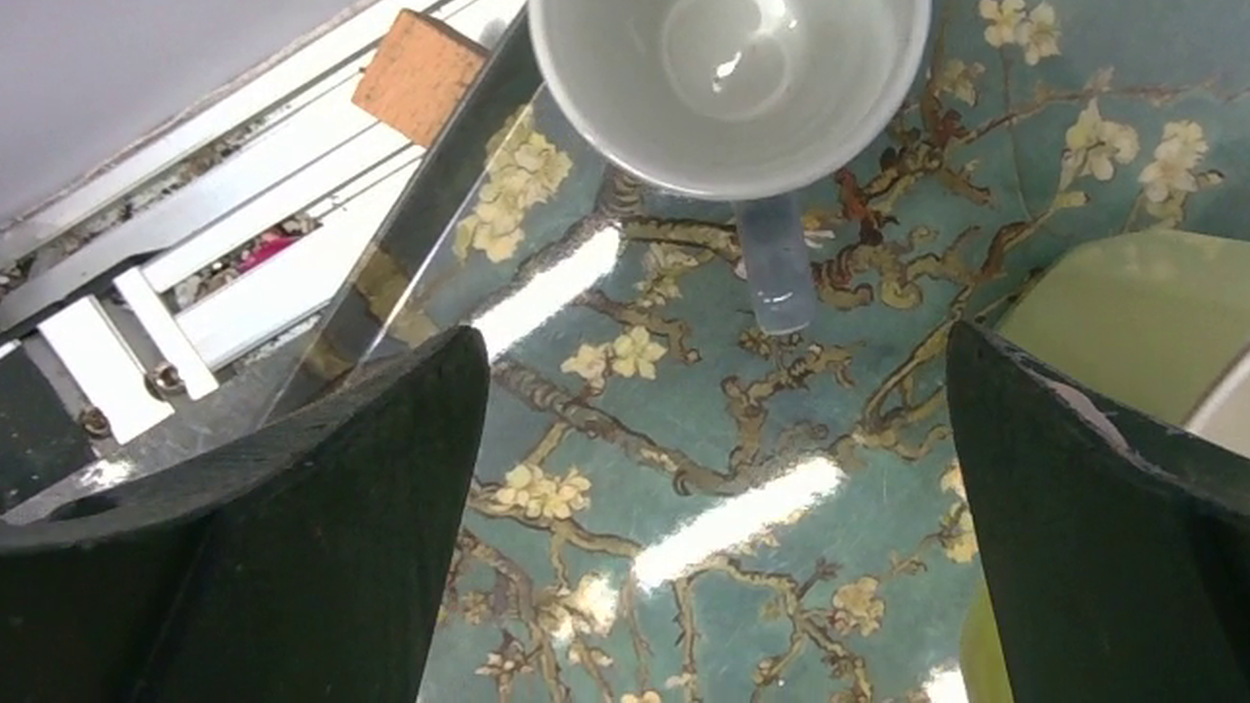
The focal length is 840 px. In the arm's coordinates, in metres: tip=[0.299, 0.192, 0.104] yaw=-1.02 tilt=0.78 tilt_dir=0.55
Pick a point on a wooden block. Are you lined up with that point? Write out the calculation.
Wooden block: pixel (429, 59)
Spot straight below the gripper: (716, 275)
Gap right in the picture ~ -0.076 m
Gap up in the picture ~ 0.060 m
Picture right, in the arm's axes = (cos(yaw), sin(yaw)) = (cos(-1.02), sin(-1.02)) = (0.523, -0.852)
Picture up, in the arm's axes = (-sin(yaw), cos(yaw)) = (0.852, 0.523)
Move = gap right * picture right + gap up * picture up = -0.076 * (0.523, -0.852) + 0.060 * (0.852, 0.523) = (0.011, 0.096) m
Target = tip + move = (0.299, 0.192) + (0.011, 0.096) = (0.310, 0.288) m
Length of the move = sqrt(0.011**2 + 0.096**2) = 0.097 m
Lined up (within 0.02 m)? 0.097 >= 0.02, so no
